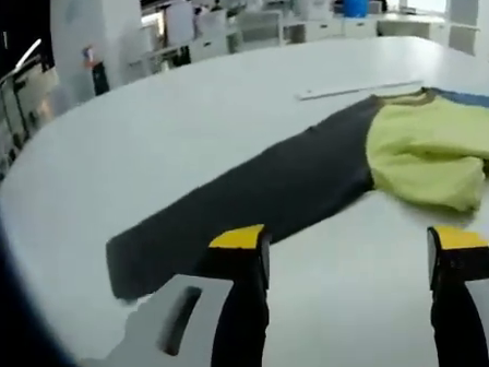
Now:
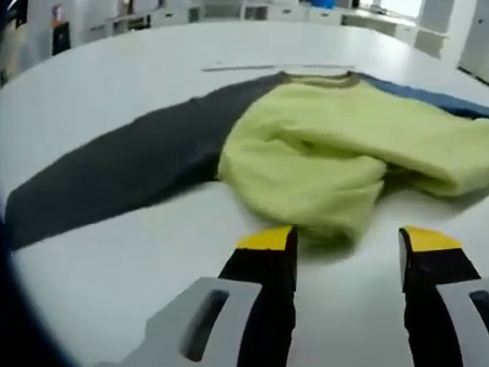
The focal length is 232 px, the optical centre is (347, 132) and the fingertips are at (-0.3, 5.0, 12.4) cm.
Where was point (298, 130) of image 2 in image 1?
[422, 144]
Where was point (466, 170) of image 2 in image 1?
out of view
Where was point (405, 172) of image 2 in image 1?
out of view
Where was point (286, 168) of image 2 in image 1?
[424, 173]
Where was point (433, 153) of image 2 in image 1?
out of view
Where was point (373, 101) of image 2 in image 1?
[453, 113]
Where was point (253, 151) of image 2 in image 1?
[394, 164]
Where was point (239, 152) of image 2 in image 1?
[385, 166]
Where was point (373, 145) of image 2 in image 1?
[472, 148]
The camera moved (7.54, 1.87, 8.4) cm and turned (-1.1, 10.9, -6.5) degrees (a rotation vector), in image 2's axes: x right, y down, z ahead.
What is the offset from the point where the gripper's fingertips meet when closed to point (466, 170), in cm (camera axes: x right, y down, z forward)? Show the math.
Same point in image 1: out of view, so can't triangulate
Estimated depth ≈ 17.2 cm
Right of the camera ≈ 9.8 cm
Down from the camera ≈ 3.1 cm
From the fingertips = (right, down, depth) - fingertips = (9.8, 3.1, 17.2) - (-0.3, 5.0, 12.4) = (10.1, -1.9, 4.8) cm
If I closed now, would that point be between the fingertips? no
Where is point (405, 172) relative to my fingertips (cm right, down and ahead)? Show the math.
Same point in image 1: out of view, so can't triangulate
Estimated depth ≈ 19.2 cm
Right of the camera = (x - centre x) · depth / focal length = (405 - 347) · 19.2 / 232 = 4.8 cm
Down from the camera = (y - centre y) · depth / focal length = (172 - 132) · 19.2 / 232 = 3.3 cm
From the fingertips = (right, down, depth) - fingertips = (4.8, 3.3, 19.2) - (-0.3, 5.0, 12.4) = (5.1, -1.7, 6.8) cm
If I closed now, would that point be between the fingertips? no
